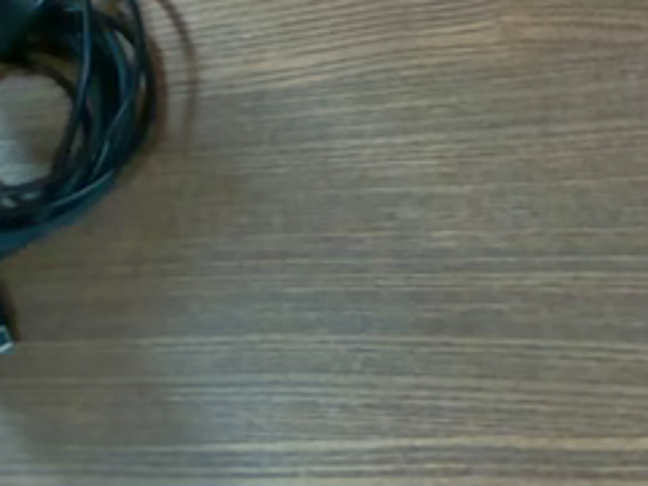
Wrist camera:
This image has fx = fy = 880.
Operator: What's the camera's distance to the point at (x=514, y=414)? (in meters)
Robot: 0.266 m
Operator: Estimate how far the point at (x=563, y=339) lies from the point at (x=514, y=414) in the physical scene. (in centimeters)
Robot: 2.7 cm
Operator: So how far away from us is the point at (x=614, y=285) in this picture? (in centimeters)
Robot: 26.1 cm
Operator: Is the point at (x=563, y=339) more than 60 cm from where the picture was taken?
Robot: no
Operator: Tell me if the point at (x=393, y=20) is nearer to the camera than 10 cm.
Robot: no
